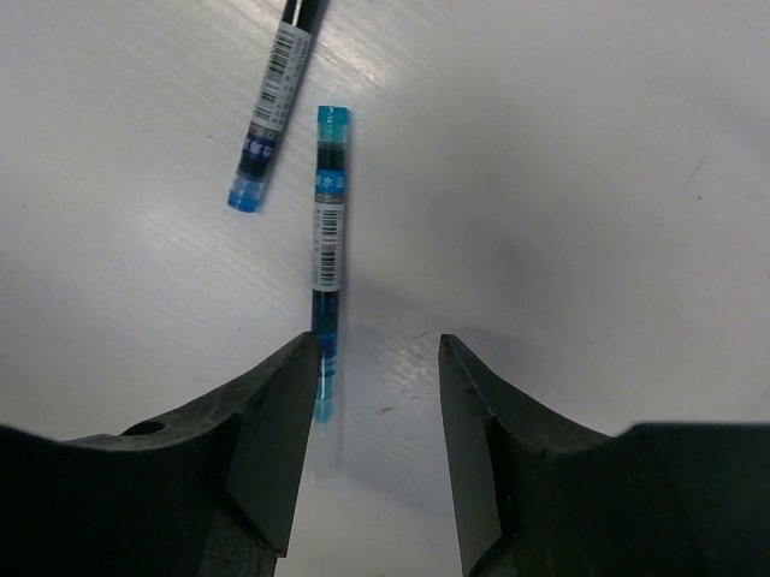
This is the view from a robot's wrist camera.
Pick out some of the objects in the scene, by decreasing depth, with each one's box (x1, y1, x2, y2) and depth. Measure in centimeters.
1. blue pen refill: [308, 106, 349, 477], 15.1 cm
2. blue pen refill: [227, 0, 322, 213], 13.9 cm

